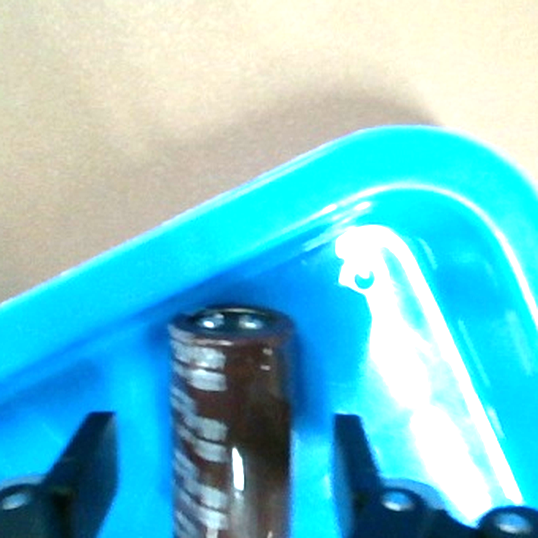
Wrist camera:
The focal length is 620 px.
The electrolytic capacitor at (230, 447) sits 3.9 cm from the gripper's fingertips.
